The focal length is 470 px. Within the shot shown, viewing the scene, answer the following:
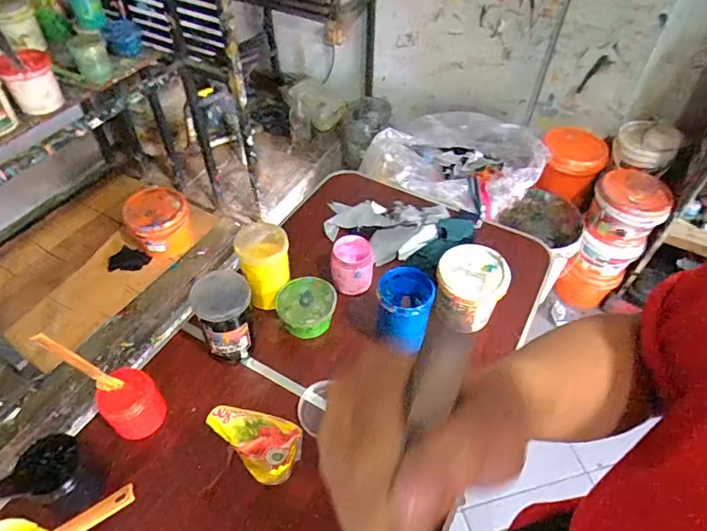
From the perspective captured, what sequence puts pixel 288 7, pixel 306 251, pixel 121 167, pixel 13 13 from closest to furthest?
pixel 306 251 → pixel 13 13 → pixel 288 7 → pixel 121 167

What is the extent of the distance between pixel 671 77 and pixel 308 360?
1.560 meters

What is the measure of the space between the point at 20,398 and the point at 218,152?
3.977ft

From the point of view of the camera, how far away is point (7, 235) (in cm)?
192.0

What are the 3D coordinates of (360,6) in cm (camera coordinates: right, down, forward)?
(2.4, -88.8, 161.7)

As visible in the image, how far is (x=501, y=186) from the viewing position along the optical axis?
157.6 cm

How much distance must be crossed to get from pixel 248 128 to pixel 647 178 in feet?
4.226

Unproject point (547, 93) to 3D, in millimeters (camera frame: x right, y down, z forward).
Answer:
(725, -643, 1768)

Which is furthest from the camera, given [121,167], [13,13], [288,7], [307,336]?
[121,167]

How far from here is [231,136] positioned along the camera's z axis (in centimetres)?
206.4

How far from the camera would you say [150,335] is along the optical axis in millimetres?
1590

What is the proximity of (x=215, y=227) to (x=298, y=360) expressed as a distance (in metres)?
1.010

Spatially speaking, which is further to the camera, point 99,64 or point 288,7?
point 288,7

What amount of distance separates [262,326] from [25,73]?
0.930 metres

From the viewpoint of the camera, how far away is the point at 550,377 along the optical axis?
292 mm

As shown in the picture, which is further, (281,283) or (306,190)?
(306,190)

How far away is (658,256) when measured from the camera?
1.587m

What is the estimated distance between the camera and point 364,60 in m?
2.078

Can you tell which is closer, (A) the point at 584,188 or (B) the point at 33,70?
(B) the point at 33,70

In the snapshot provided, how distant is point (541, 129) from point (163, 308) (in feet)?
5.211

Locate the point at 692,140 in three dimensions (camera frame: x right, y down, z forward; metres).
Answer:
(1.060, -0.391, 1.475)

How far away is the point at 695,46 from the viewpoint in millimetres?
1520

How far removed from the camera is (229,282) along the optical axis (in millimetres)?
780
